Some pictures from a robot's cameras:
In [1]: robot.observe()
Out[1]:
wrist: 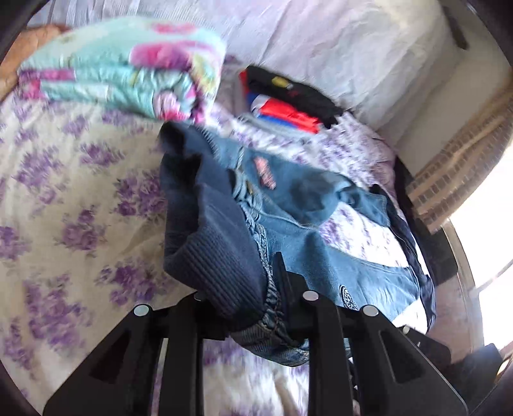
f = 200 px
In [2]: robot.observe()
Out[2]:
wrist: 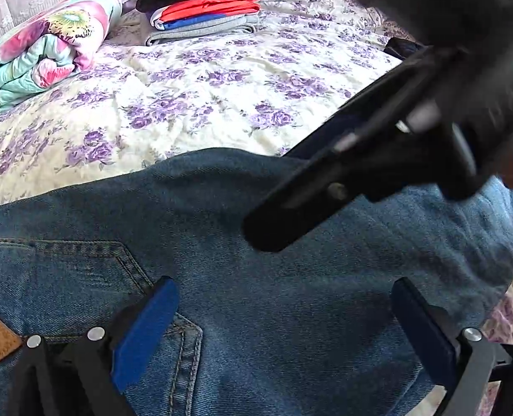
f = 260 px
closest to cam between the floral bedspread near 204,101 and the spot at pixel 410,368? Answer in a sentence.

When the floral bedspread near 204,101 and the spot at pixel 410,368 are compared by distance to the camera, the closer is the spot at pixel 410,368.

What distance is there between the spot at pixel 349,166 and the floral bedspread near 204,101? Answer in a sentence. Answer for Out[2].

The actual distance between the spot at pixel 349,166 and the floral bedspread near 204,101 is close to 0.205 m.

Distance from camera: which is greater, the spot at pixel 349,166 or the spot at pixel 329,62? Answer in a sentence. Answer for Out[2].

Between the spot at pixel 349,166 and the spot at pixel 329,62, the object deeper in the scene is the spot at pixel 329,62.

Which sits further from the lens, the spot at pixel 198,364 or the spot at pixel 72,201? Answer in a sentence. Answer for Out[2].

Between the spot at pixel 72,201 and the spot at pixel 198,364, the object deeper in the scene is the spot at pixel 72,201.

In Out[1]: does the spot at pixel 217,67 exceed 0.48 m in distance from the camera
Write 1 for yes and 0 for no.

0

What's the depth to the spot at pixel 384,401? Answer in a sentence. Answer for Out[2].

The spot at pixel 384,401 is at a depth of 0.073 m.

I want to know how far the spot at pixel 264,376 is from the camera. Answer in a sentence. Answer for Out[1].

The camera sees the spot at pixel 264,376 at a depth of 0.142 m.

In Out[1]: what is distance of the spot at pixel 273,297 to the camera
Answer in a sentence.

The image puts the spot at pixel 273,297 at a depth of 0.092 m.

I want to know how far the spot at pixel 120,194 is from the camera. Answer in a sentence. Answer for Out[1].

Seen from the camera, the spot at pixel 120,194 lies at a depth of 0.173 m.

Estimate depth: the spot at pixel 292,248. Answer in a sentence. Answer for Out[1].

The z-distance from the camera to the spot at pixel 292,248 is 0.228 m.

